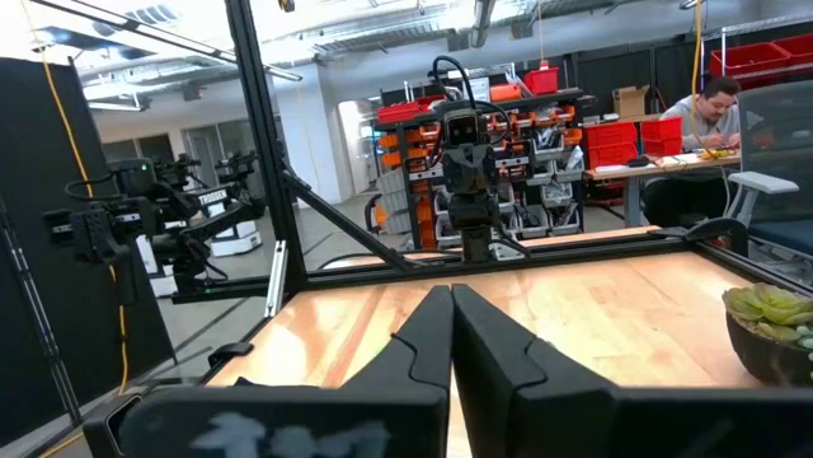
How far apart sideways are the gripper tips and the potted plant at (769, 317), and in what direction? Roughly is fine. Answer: Maybe 29 centimetres right.
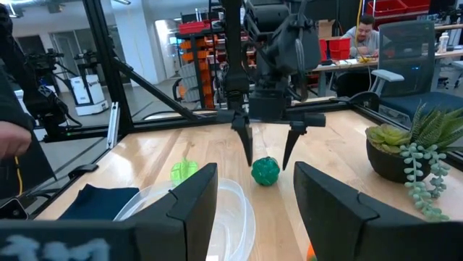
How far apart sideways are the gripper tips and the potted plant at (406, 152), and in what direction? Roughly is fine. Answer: Maybe 24 centimetres right.
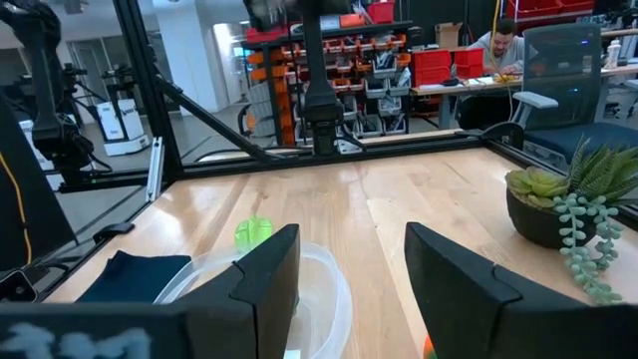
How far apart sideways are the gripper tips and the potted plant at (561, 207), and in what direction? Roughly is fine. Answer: Maybe 24 centimetres right.
